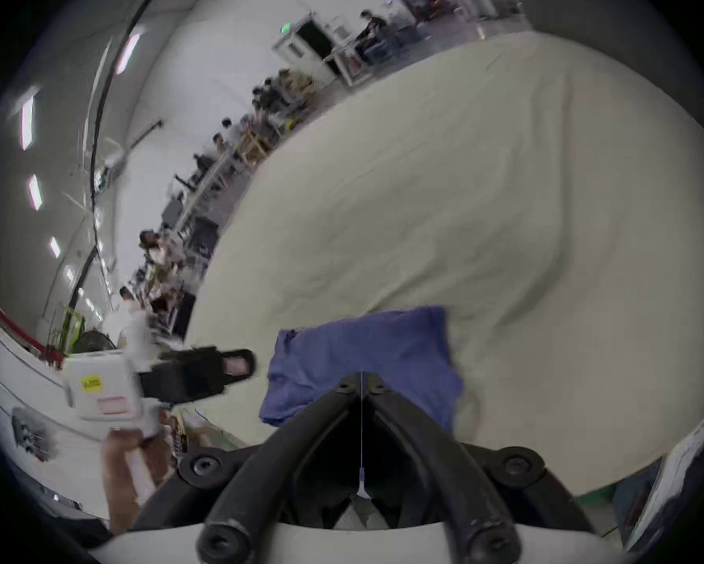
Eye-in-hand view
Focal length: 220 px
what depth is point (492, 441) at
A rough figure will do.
6 inches
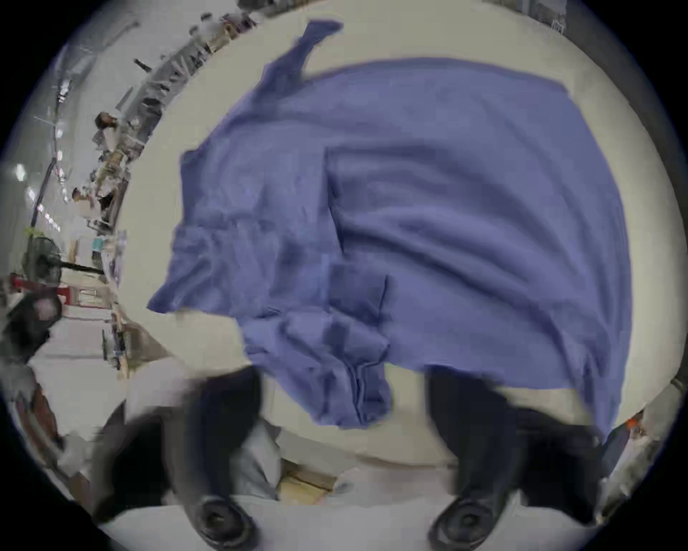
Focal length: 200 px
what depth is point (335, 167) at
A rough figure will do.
7 inches
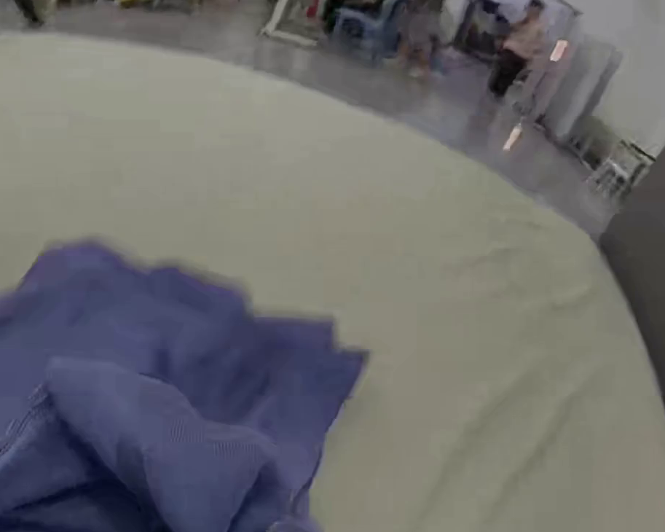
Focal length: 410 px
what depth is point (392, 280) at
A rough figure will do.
21 inches
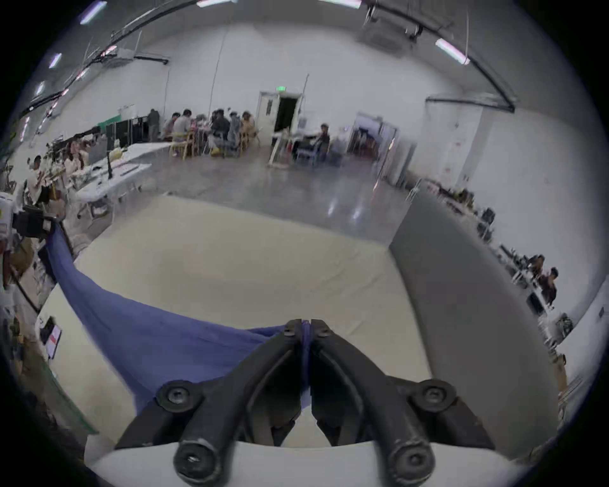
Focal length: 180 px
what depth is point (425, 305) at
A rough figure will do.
29 inches
